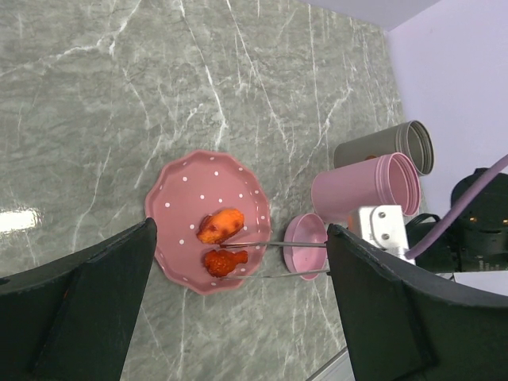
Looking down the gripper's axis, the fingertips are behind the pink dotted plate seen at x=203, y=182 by 8.2 inches.
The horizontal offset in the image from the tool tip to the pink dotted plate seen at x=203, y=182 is 2.6 inches left.
